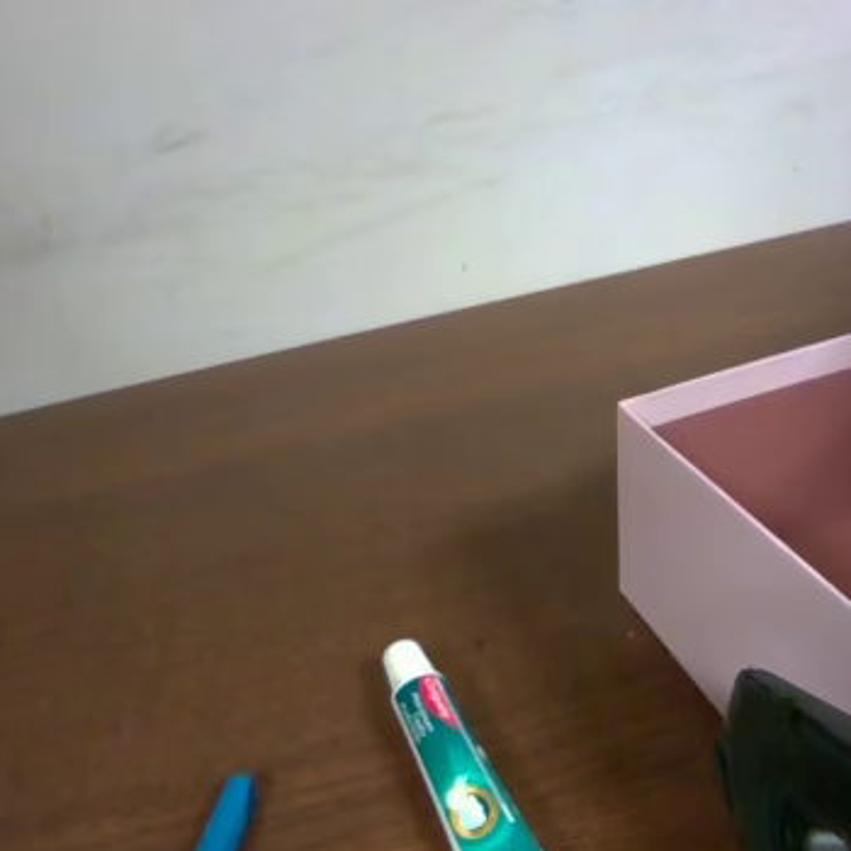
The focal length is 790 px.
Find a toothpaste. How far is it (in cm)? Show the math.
Position in the image: (487, 835)
Edges: (426, 786), (482, 753)
Size in pixels = sqrt((482 - 426)^2 + (786 - 753)^2) = 65 px
Physical size ≈ 2.1 cm
Distance from the camera = focal length * physical size / size in pixels = 790 * 2.1 / 65 = 25.5 cm
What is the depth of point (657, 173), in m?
0.58
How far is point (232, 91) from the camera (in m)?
0.52
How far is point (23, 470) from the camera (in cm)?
52.9
